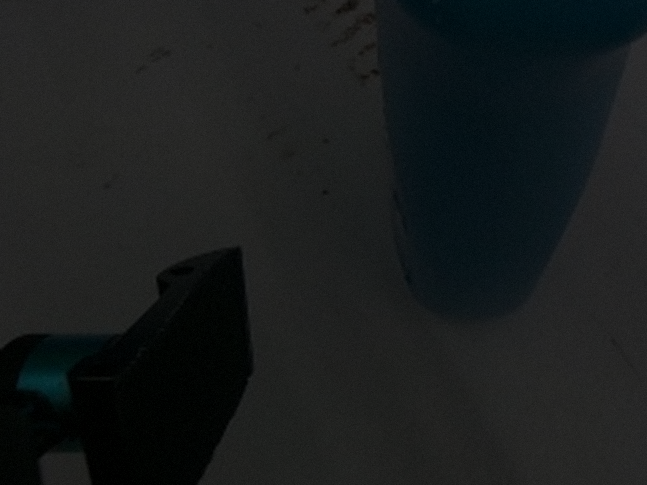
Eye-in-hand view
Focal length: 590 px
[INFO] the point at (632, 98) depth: 210 mm
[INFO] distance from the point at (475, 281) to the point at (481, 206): 41 mm
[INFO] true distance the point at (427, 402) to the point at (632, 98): 139 mm
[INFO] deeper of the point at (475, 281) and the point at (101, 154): the point at (101, 154)
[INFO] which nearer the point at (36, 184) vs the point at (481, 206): the point at (481, 206)
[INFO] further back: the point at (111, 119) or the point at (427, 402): the point at (111, 119)
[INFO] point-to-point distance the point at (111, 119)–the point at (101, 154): 16 mm
